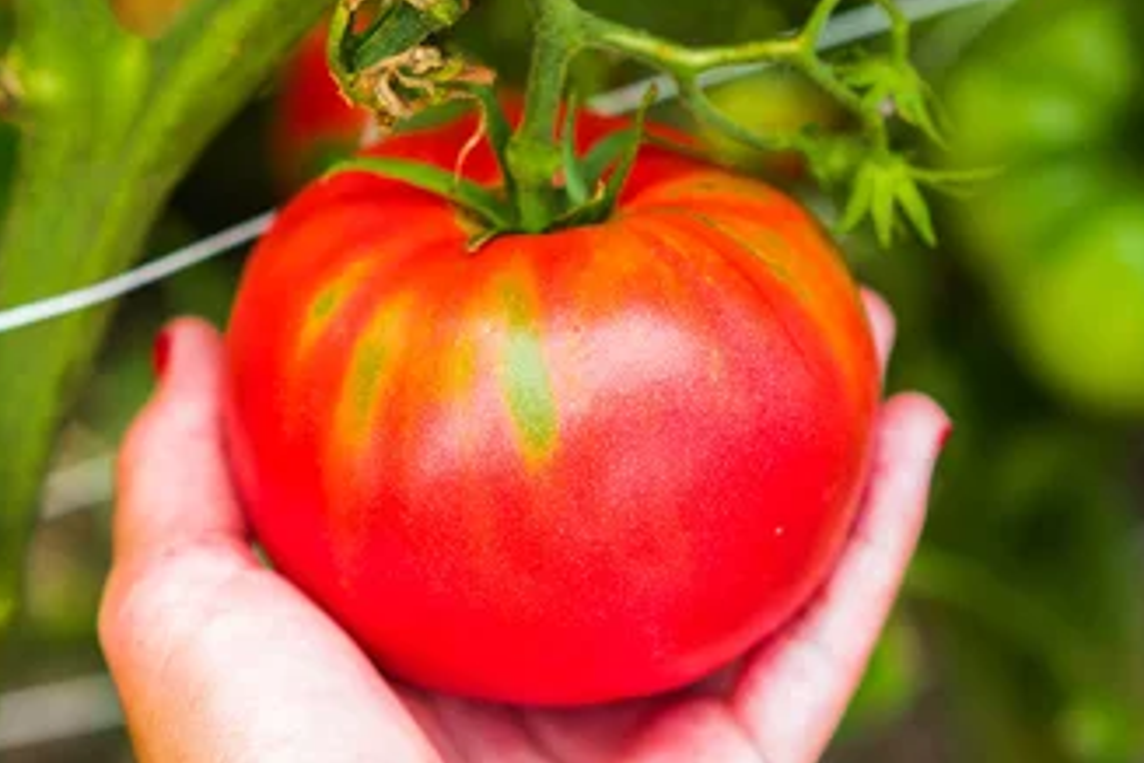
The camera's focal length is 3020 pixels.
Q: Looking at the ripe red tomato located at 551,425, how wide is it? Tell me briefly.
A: Measured across, the ripe red tomato located at 551,425 comes to 95 millimeters.
